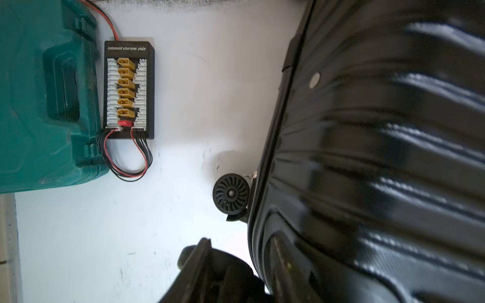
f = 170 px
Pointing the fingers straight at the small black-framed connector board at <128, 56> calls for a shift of 0.17 m to the left and 0.09 m up.
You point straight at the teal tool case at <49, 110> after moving 0.24 m to the left and 0.03 m up.
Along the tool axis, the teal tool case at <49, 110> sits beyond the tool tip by 0.15 m.
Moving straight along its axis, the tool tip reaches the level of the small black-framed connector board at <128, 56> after 0.22 m.
